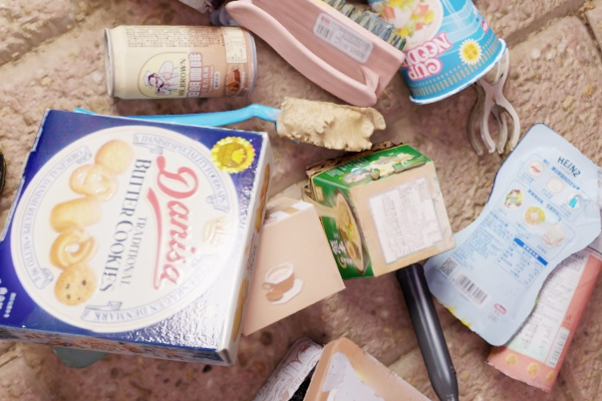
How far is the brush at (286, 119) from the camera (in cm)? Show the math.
Opposite edges: (129, 117), (367, 149)
Actual span across the view ≈ 20.1 cm
Apparent span = √((367 − 129)² + (149 − 117)²) = 240 px
Focal length ≈ 910 px
Distance = focal length × actual span ÷ apparent span = 910 × 20.1 ÷ 240 = 76.2 cm
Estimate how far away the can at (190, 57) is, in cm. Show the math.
Opposite edges: (105, 62), (256, 62)
Actual span across the view ≈ 12.3 cm
Apparent span = 256 − 105 = 151 px
Distance = focal length × actual span ÷ apparent span = 910 × 12.3 ÷ 151 = 74.1 cm
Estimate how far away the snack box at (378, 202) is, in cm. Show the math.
Opposite edges: (323, 227), (441, 190)
Actual span across the view ≈ 10.8 cm
Apparent span = √((441 − 323)² + (227 − 190)²) = 124 px
Distance = focal length × actual span ÷ apparent span = 910 × 10.8 ÷ 124 = 79.3 cm
